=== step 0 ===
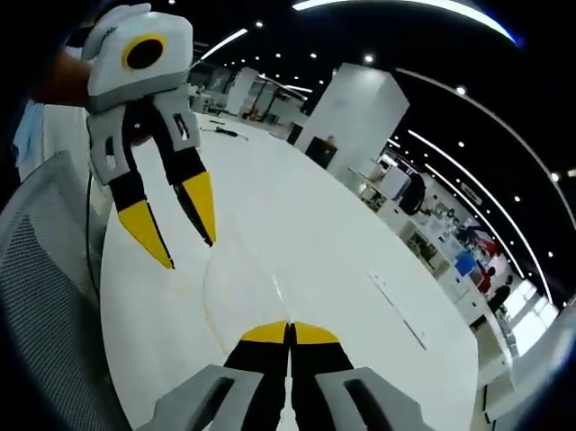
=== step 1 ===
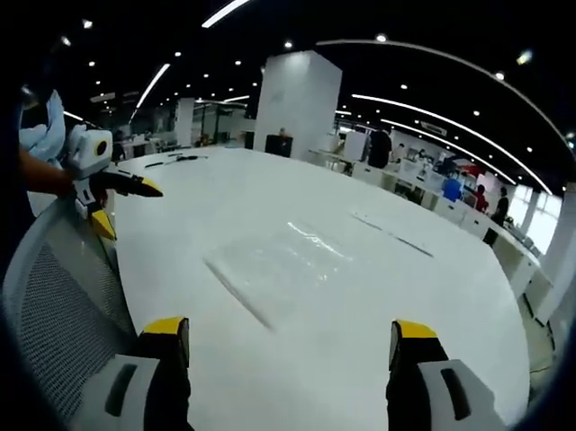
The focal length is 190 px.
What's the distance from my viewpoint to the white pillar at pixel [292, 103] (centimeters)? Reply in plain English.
About 222.3 centimetres from the camera.

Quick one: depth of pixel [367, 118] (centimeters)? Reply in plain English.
Around 426.3 centimetres.

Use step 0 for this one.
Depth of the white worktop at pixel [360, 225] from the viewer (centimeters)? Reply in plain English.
About 76.5 centimetres.

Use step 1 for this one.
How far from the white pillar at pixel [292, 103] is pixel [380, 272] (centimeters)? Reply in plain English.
I get 262.1 centimetres.

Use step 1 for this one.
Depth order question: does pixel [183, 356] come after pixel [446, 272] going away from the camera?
No.

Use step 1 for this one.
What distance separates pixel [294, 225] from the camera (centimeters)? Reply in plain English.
Roughly 44.4 centimetres.

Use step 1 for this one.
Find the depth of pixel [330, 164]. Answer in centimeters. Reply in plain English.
The depth is 266.0 centimetres.

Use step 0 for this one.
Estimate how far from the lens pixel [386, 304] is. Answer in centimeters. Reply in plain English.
Roughly 41.6 centimetres.

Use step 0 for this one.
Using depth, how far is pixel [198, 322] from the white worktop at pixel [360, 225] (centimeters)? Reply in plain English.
Close to 71.4 centimetres.

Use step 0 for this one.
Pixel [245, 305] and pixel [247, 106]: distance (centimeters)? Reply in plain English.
I'd say 582.6 centimetres.

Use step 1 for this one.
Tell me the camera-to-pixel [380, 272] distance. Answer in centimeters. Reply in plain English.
Its depth is about 33.0 centimetres.

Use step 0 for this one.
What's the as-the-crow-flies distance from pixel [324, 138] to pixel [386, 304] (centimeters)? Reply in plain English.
They're about 256.7 centimetres apart.

